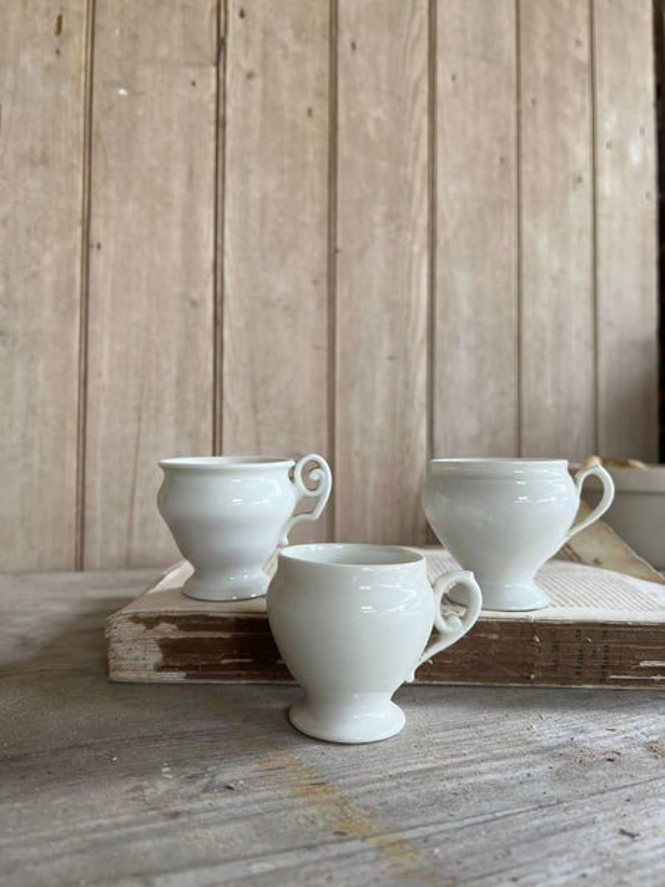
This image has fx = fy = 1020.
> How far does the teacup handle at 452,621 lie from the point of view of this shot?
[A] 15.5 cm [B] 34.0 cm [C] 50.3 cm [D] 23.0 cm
C
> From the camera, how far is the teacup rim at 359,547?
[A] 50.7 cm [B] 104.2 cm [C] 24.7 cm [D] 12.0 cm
A
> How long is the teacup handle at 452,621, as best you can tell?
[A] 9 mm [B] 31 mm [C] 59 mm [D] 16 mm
C
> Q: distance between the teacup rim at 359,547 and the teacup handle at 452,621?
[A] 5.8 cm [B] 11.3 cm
A
